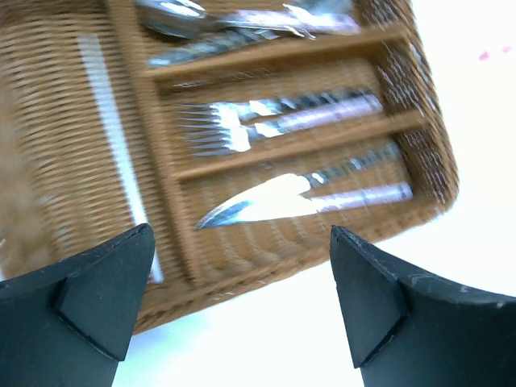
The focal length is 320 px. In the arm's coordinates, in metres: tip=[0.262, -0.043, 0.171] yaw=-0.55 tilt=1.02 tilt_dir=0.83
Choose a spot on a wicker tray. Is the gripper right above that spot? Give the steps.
Wicker tray: pixel (63, 203)
Going straight down, the gripper lands at: (197, 230)
Error right in the picture ≈ -0.116 m
Error up in the picture ≈ 0.023 m
Picture right, in the arm's axes = (cos(yaw), sin(yaw)) = (cos(-0.55), sin(-0.55)) = (0.853, -0.523)
Picture up, in the arm's axes = (-sin(yaw), cos(yaw)) = (0.523, 0.853)
Move = error right × picture right + error up × picture up = -0.116 × (0.853, -0.523) + 0.023 × (0.523, 0.853) = (-0.087, 0.080) m
New position = tip + move = (0.262, -0.043) + (-0.087, 0.080) = (0.175, 0.037) m
Distance to move = √((-0.087)² + 0.080²) = 0.118 m
Lined up (within 0.02 m)? 0.118 ≥ 0.02, so no
